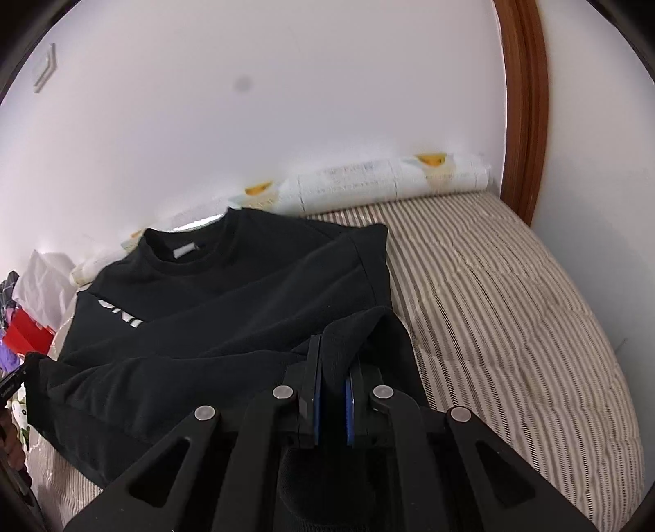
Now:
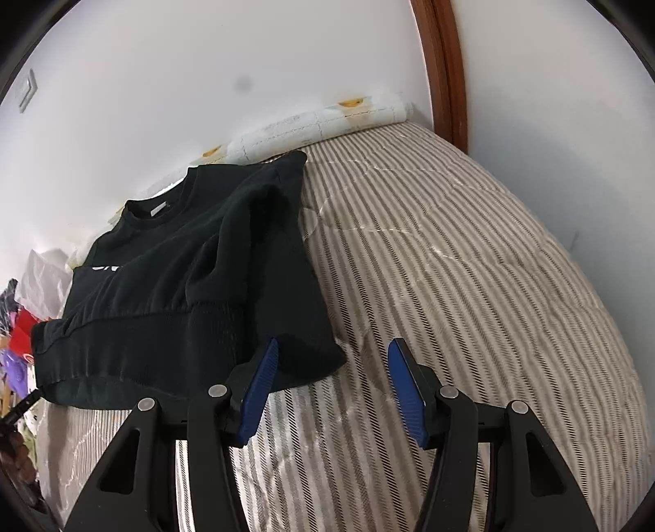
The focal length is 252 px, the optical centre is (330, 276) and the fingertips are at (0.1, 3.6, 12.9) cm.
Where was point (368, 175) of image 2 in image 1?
[461, 274]
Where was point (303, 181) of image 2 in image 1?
[388, 270]
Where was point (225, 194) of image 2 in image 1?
[283, 264]
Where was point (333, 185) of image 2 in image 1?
[424, 283]
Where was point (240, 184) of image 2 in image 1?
[308, 257]
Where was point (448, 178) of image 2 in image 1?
[542, 291]
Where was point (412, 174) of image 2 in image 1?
[507, 280]
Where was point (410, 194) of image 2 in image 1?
[509, 313]
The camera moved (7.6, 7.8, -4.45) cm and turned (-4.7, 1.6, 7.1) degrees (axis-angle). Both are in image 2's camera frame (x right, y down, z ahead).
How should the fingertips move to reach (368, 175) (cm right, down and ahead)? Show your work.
Same point in image 1: (461, 274)
Lens distortion: too large to triangulate
Depth by eye ≈ 26.7 cm
Right of the camera ≈ 4.3 cm
Down from the camera ≈ -11.4 cm
Offset = (right, down, depth) − fingertips = (4.3, -11.4, 26.7) − (0.1, 3.6, 12.9) = (4.2, -15.0, 13.8) cm
Between the fingers? no
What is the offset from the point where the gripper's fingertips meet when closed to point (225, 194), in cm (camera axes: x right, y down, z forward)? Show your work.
Same point in image 1: (283, 264)
Lens distortion: too large to triangulate
Depth by eye ≈ 29.1 cm
Right of the camera ≈ -13.4 cm
Down from the camera ≈ -10.5 cm
Offset = (right, down, depth) − fingertips = (-13.4, -10.5, 29.1) − (0.1, 3.6, 12.9) = (-13.5, -14.1, 16.2) cm
Between the fingers? no
